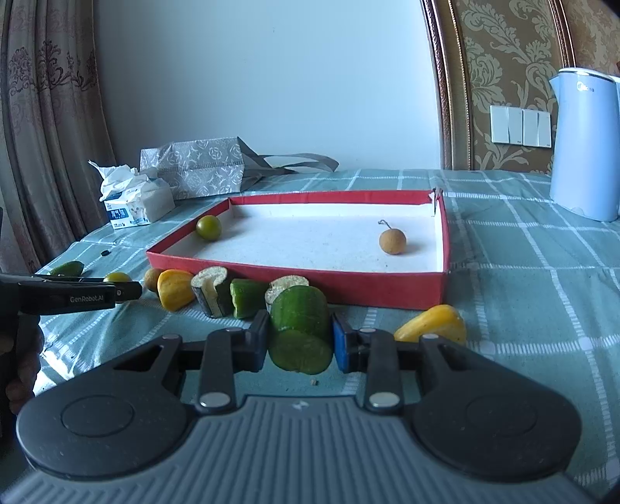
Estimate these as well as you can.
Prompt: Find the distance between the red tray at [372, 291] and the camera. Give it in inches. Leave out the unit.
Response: 8.1

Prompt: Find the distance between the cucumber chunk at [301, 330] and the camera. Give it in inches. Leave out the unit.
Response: 4.4

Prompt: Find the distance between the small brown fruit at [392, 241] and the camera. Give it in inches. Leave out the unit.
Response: 10.6

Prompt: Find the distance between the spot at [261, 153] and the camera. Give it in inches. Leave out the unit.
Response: 33.1

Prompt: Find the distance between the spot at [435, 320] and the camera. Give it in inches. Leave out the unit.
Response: 5.9

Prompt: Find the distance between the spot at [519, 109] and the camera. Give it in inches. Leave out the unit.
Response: 18.2

